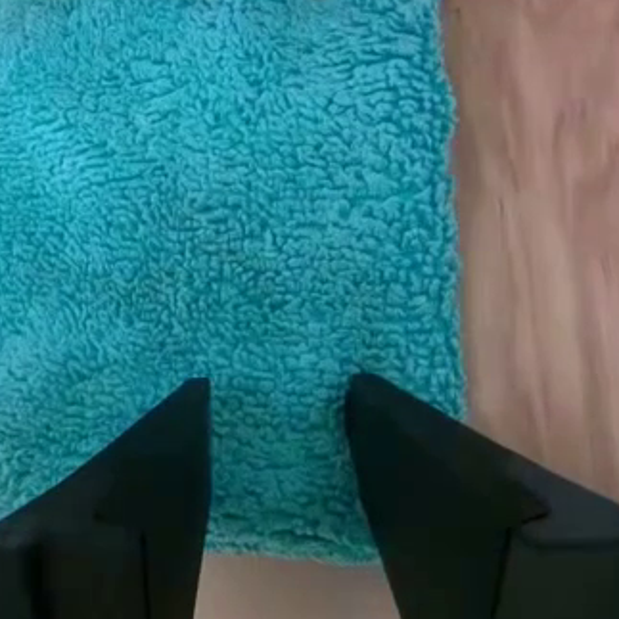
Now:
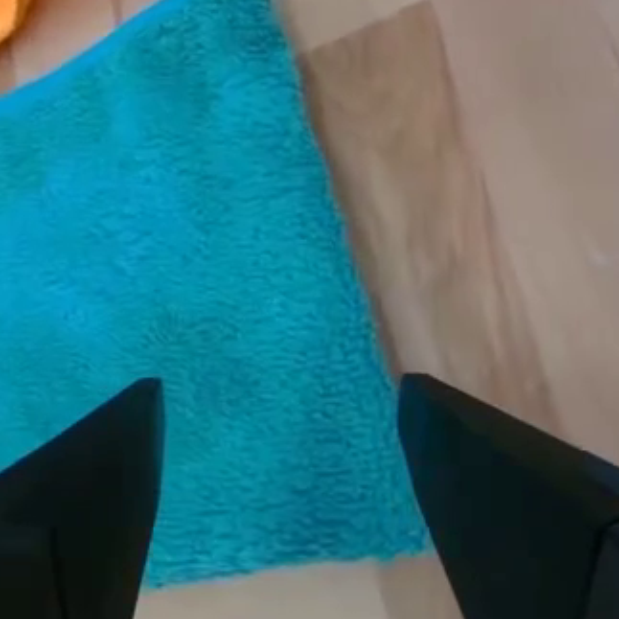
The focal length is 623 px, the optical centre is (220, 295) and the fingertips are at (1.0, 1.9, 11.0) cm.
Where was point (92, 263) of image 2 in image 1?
[103, 109]
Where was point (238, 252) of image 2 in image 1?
[296, 124]
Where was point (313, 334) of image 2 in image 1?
[373, 261]
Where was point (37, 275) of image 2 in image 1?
[31, 110]
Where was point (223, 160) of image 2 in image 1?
[315, 18]
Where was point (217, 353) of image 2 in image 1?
[231, 254]
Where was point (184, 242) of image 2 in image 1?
[226, 98]
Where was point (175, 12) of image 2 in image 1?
out of view
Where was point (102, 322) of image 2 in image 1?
[91, 184]
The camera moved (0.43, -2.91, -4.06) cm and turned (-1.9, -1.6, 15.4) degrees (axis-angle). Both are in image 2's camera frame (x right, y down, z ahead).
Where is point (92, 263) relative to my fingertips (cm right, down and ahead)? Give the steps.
Same point in image 1: (103, 109)
Lens distortion: small
Corrected for the turn = (103, 109) rotated by (1.9, 1.6, -15.4) degrees = (72, 123)
Shift in y = 123 - 263 = -140 px
Pixels from centre = 123 - 295 = -172 px
Depth = (focal length * move down - pixels from centre * move ahead) / shift = (623 * (-2.91) - (-172) * (-4.06)) / (-140) = (-1812.93 - 698.32) / (-140) = -2511.25 / (-140) = 17.9 cm
Right of the camera = (x - centre x) * depth / focal length = (92 - 220) * 17.9 / 623 = -3.7 cm
Down from the camera = (y - centre y) * depth / focal length = (263 - 295) * 17.9 / 623 = -0.9 cm
From the fingertips = (right, down, depth) - fingertips = (-3.7, -0.9, 17.9) - (1.0, 1.9, 11.0) = (-4.7, -2.8, 6.9) cm
Between the fingers? no
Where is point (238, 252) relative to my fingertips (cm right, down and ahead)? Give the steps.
Same point in image 1: (296, 124)
Lens distortion: small
Corrected for the turn = (296, 124) rotated by (1.9, 1.6, -15.4) degrees = (263, 85)
Shift in y = 85 - 252 = -167 px
Pixels from centre = 85 - 295 = -210 px
Depth = (focal length * move down - pixels from centre * move ahead) / shift = (623 * (-2.91) - (-210) * (-4.06)) / (-167) = (-1812.93 - 852.6) / (-167) = -2665.53 / (-167) = 16.0 cm
Right of the camera = (x - centre x) * depth / focal length = (238 - 220) * 16.0 / 623 = 0.5 cm
Down from the camera = (y - centre y) * depth / focal length = (252 - 295) * 16.0 / 623 = -1.1 cm
From the fingertips = (right, down, depth) - fingertips = (0.5, -1.1, 16.0) - (1.0, 1.9, 11.0) = (-0.5, -3.0, 5.0) cm
Between the fingers? no
